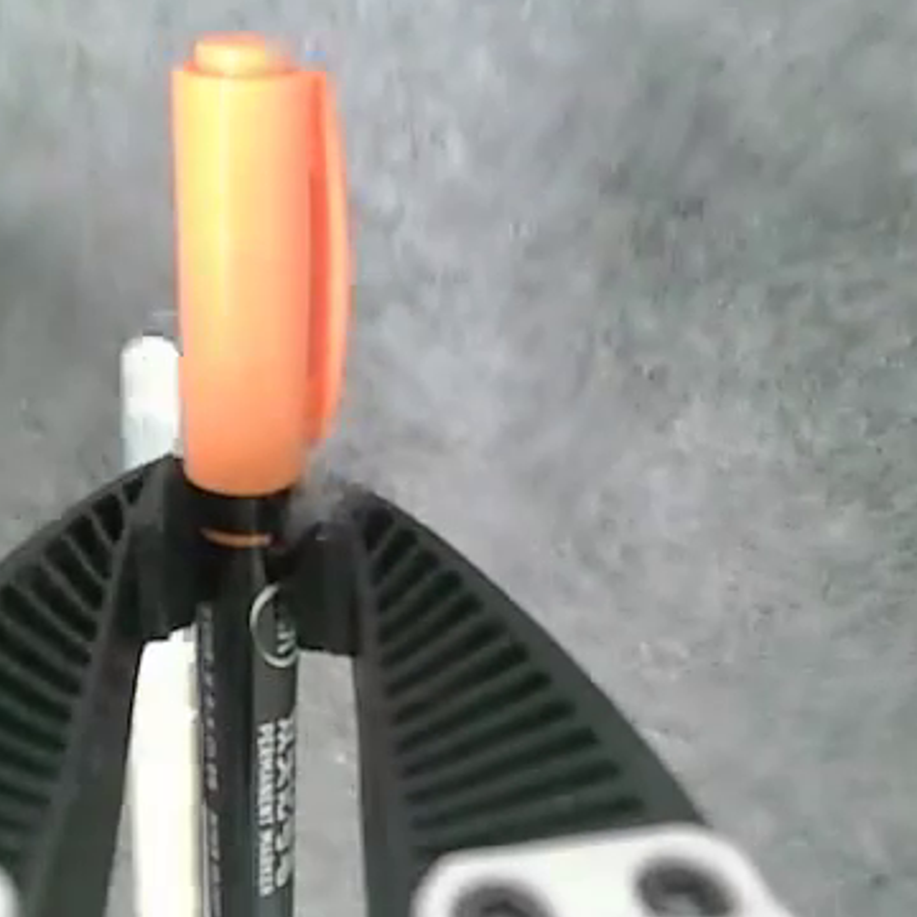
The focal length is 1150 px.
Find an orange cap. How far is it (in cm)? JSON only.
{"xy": [258, 278], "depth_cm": 12.2}
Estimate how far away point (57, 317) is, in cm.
24.9
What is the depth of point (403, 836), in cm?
8.6
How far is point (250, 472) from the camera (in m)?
0.13
